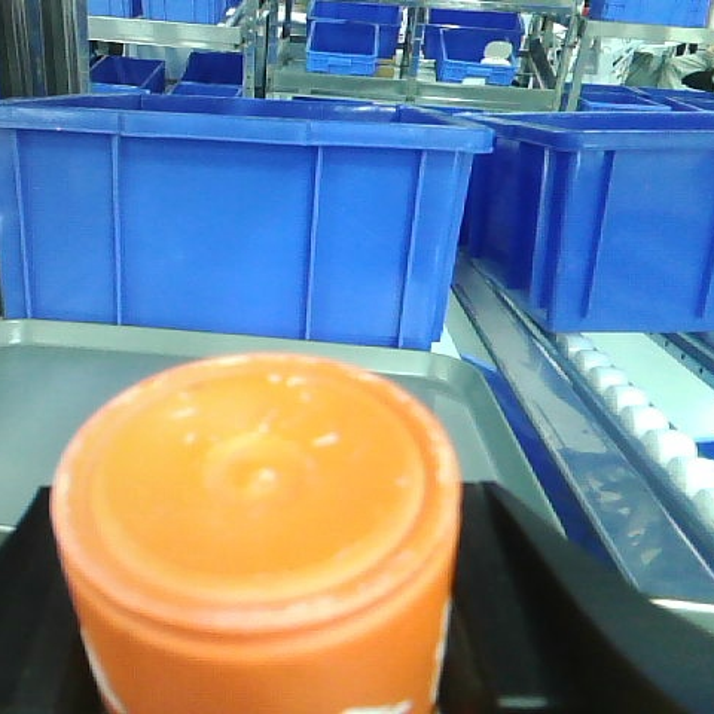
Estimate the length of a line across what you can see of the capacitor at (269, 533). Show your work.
Actual span ≈ 4.3 cm
Edges: (54, 533), (458, 533)
Span in pixels = 458 - 54 = 404 px
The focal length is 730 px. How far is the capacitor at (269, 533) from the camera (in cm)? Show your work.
Depth = focal length · actual span / span in pixels = 730 · 4.3 / 404 = 7.8 cm
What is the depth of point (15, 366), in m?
0.500
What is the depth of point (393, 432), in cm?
8.8
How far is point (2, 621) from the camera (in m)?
0.088
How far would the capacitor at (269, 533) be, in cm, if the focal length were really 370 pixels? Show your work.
Depth = focal length · actual span / span in pixels = 370 · 4.3 / 404 = 3.9 cm
